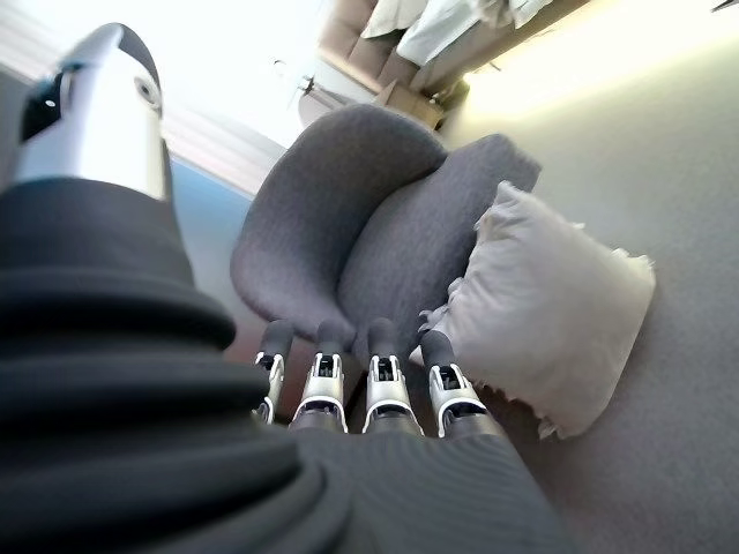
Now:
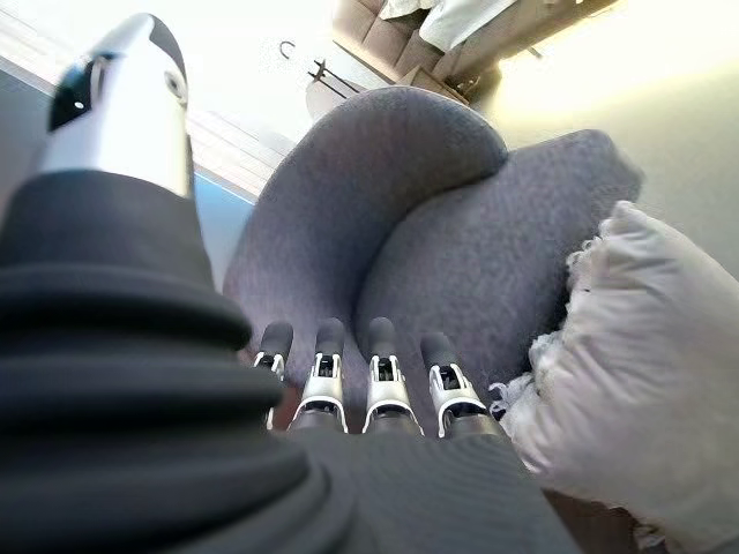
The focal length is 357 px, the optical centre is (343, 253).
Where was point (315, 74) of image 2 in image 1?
[305, 88]
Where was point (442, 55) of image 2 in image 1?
[418, 69]
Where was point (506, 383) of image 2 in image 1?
[432, 310]
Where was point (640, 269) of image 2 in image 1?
[510, 225]
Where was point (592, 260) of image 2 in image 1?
[485, 223]
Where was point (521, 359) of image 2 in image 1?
[443, 295]
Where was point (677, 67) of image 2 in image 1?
[592, 79]
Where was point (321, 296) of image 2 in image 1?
[310, 272]
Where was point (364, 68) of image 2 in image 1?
[349, 82]
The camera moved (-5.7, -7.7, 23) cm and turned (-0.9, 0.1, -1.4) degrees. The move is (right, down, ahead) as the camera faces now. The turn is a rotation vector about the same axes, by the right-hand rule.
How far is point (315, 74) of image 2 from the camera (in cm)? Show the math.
Same point in image 1: (305, 88)
Lens distortion: small
Without the rotation = (305, 88) rotated by (0.9, -0.1, 1.4) degrees = (308, 80)
Shift in x = 308 − 315 = -7 px, too small to triangulate
Depth by eye ≈ 191.7 cm
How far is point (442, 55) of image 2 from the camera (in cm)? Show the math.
Same point in image 1: (418, 69)
Lens distortion: small
Without the rotation = (418, 69) rotated by (0.9, -0.1, 1.4) degrees = (423, 64)
Shift in x = 423 − 442 = -19 px
Pixels from centre = 423 − 343 = 80 px
Depth = (focal length × move right − pixels from centre × move ahead) / shift = (357 × (-5.7) − 80 × 23) / (-19) = (-2034.9 − 1840) / (-19) = -3874.9 / (-19) = 203.9 cm
